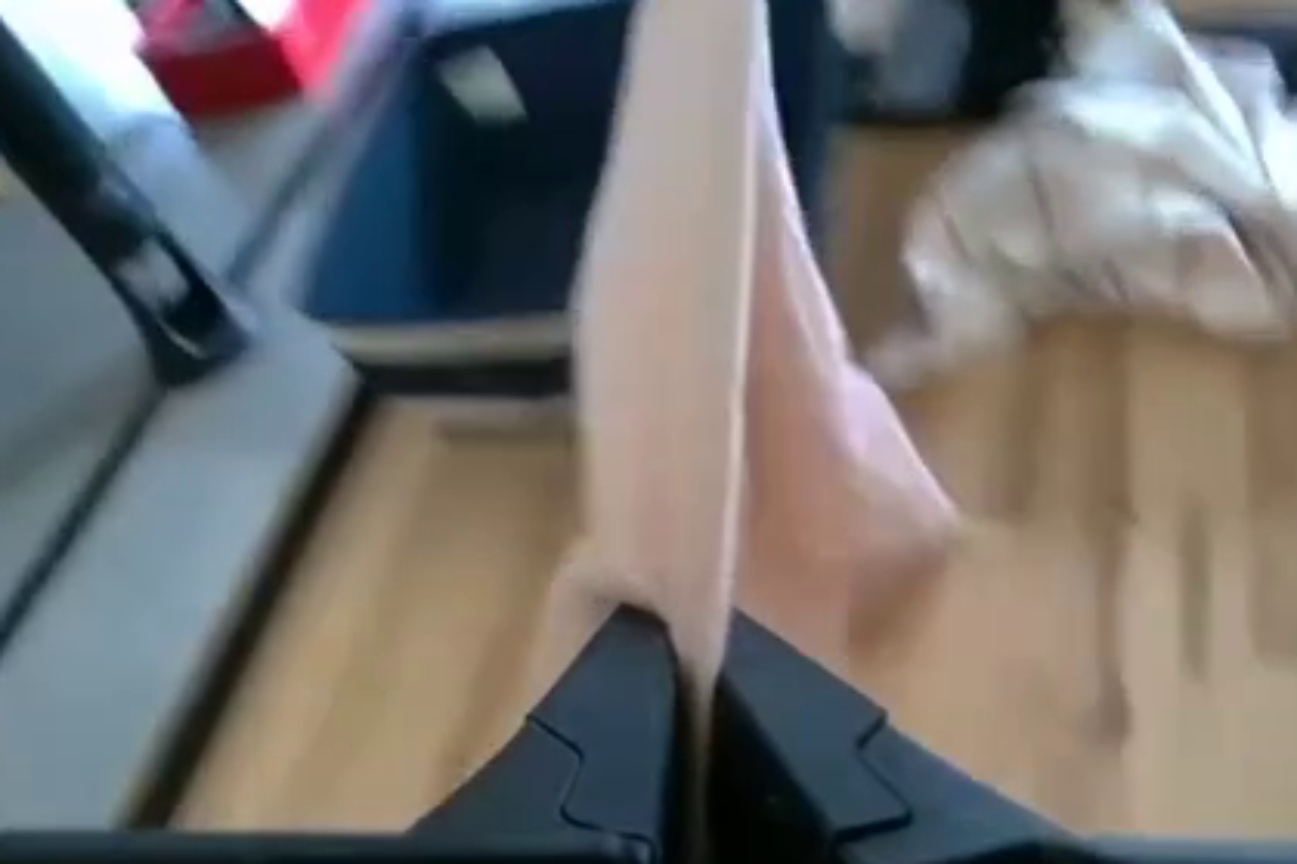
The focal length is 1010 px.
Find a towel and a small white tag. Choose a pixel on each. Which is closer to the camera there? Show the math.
Towel: at (1174, 196), depth ~ 50.8 cm
Small white tag: at (478, 85), depth ~ 67.3 cm
Comparison: 50.8 < 67.3
Closer to the camera: towel
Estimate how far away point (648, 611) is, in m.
0.102
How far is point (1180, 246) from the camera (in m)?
0.500
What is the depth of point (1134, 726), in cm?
42.5
